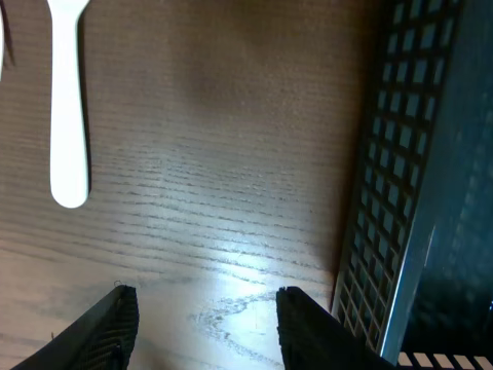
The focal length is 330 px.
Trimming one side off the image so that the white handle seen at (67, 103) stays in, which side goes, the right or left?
right
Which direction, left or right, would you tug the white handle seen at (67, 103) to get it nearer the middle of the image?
right
